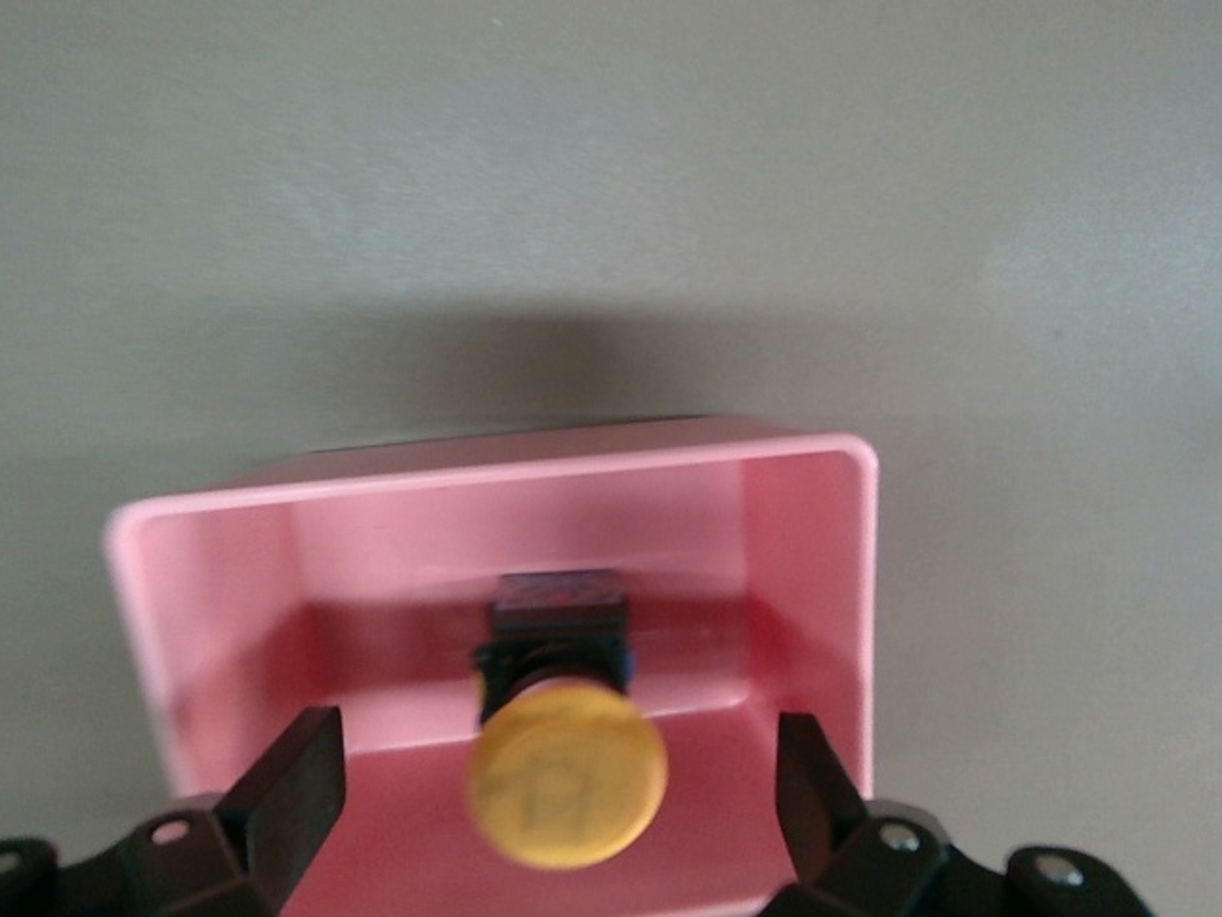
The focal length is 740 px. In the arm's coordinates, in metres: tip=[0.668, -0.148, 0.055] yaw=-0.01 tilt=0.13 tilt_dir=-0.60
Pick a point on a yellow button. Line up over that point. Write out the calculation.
Yellow button: pixel (568, 774)
Spot straight below the gripper: (567, 730)
Error right in the picture ~ -0.001 m
Error up in the picture ~ 0.007 m (measured parallel to the ground, though from here the point appears below the landing spot)
Picture right, in the arm's axes = (cos(yaw), sin(yaw)) = (cos(-0.01), sin(-0.01)) = (1.000, -0.010)
Picture up, in the arm's axes = (-sin(yaw), cos(yaw)) = (0.010, 1.000)
Move = error right * picture right + error up * picture up = -0.001 * (1.000, -0.010) + 0.007 * (0.010, 1.000) = (-0.001, 0.007) m
Target = tip + move = (0.668, -0.148) + (-0.001, 0.007) = (0.667, -0.141) m
Length of the move = sqrt((-0.001)**2 + 0.007**2) = 0.007 m
Lined up before moving (within 0.02 m)? 0.007 < 0.02, so yes
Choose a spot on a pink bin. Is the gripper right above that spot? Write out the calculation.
Pink bin: pixel (499, 461)
Spot straight below the gripper: (567, 730)
Error right in the picture ~ -0.012 m
Error up in the picture ~ 0.060 m
Picture right, in the arm's axes = (cos(yaw), sin(yaw)) = (cos(-0.01), sin(-0.01)) = (1.000, -0.010)
Picture up, in the arm's axes = (-sin(yaw), cos(yaw)) = (0.010, 1.000)
Move = error right * picture right + error up * picture up = -0.012 * (1.000, -0.010) + 0.060 * (0.010, 1.000) = (-0.011, 0.060) m
Target = tip + move = (0.668, -0.148) + (-0.011, 0.060) = (0.657, -0.088) m
Length of the move = sqrt((-0.011)**2 + 0.060**2) = 0.061 m
Lined up (within 0.02 m)? 0.061 >= 0.02, so no
